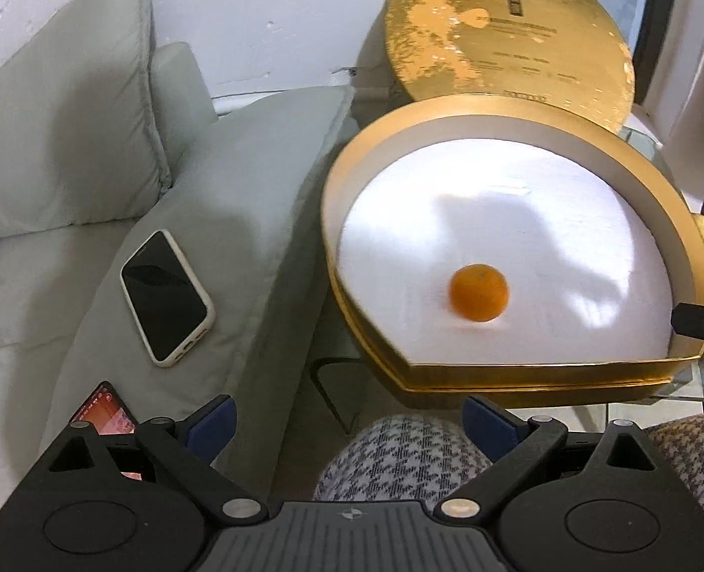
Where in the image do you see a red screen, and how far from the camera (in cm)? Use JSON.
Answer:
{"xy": [106, 411], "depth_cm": 29.6}

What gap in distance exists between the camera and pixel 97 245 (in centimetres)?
51.8

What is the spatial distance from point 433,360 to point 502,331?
2.43 inches

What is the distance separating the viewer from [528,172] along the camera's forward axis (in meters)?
0.37

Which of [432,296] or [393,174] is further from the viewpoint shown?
[393,174]

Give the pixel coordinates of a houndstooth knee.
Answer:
[398, 459]

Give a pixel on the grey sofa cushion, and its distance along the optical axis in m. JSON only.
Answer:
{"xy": [228, 198], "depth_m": 0.409}

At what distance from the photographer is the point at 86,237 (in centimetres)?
53.7

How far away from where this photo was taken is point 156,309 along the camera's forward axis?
337 millimetres

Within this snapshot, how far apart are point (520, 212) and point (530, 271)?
73mm

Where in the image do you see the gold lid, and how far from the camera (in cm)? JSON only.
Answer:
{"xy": [507, 37], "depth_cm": 37.7}

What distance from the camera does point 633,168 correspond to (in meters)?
0.31

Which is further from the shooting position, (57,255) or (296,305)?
(57,255)

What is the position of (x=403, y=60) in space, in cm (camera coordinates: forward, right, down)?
(41.3, 6.5, -28.8)

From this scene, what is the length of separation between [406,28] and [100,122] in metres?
0.44

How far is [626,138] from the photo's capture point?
46.5 centimetres

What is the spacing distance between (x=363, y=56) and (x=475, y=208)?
34.0 cm

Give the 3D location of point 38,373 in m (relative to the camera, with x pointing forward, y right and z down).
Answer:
(0.404, -0.471, 0.122)

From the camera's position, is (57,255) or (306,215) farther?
(57,255)

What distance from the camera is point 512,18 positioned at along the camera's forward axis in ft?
1.20

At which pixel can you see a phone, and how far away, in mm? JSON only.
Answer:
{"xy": [166, 297], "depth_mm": 340}

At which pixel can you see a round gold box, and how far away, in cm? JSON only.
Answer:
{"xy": [508, 112], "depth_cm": 38.0}

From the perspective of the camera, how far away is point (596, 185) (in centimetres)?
35.4
